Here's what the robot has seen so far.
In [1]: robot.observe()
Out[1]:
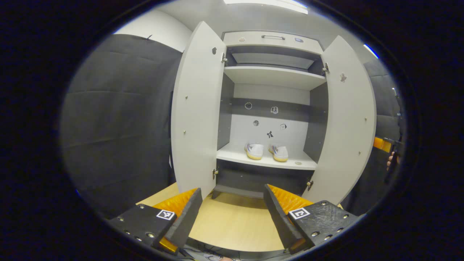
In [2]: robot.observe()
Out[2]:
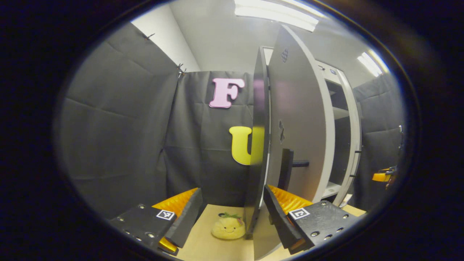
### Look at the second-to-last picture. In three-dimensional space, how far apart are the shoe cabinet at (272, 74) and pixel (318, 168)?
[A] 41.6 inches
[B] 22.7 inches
B

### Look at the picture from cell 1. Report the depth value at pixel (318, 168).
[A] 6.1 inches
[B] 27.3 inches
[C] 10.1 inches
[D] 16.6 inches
D

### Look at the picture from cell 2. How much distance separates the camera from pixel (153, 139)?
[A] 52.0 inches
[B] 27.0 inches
B

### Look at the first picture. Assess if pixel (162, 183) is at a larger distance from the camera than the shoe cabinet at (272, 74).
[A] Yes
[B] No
A

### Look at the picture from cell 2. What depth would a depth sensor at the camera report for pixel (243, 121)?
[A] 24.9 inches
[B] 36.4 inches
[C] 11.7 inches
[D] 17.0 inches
B

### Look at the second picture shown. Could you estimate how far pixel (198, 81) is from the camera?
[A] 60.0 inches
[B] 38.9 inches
B

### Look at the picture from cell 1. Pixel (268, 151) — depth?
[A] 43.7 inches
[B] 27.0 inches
B

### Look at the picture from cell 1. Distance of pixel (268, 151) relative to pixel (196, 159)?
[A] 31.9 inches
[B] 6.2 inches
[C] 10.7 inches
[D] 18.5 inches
D

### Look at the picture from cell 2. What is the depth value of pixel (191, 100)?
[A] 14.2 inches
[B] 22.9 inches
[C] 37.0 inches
C

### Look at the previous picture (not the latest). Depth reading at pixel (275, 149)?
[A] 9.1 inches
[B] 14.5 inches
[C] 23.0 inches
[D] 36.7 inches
C

